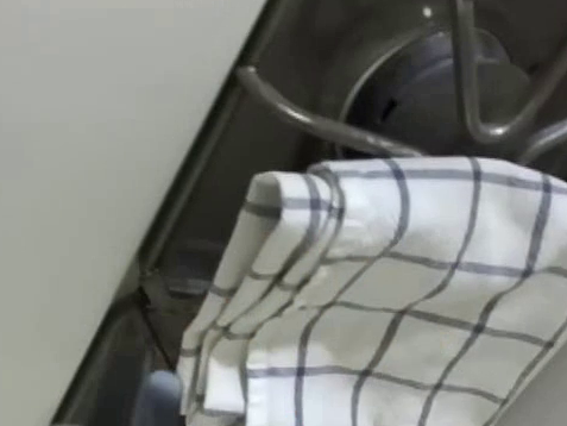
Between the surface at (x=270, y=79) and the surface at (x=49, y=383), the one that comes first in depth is the surface at (x=270, y=79).
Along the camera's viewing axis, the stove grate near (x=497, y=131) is 36.4 cm out.
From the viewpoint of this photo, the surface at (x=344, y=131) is 33.1 cm away.
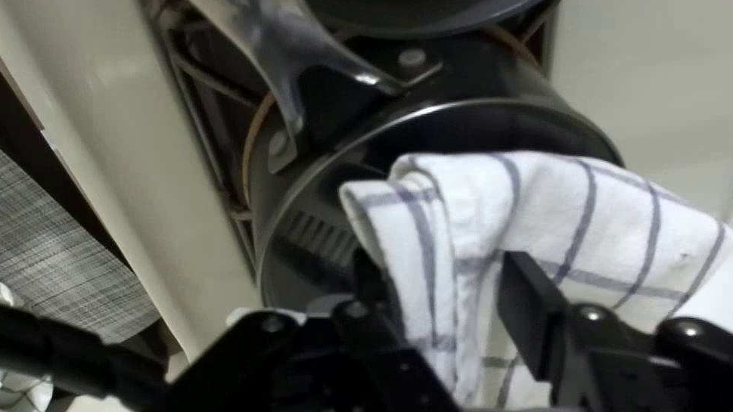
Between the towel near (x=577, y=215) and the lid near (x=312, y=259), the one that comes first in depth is the towel.
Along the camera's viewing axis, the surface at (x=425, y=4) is 23.1 cm out.
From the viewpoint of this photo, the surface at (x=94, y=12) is 27.6 cm away.
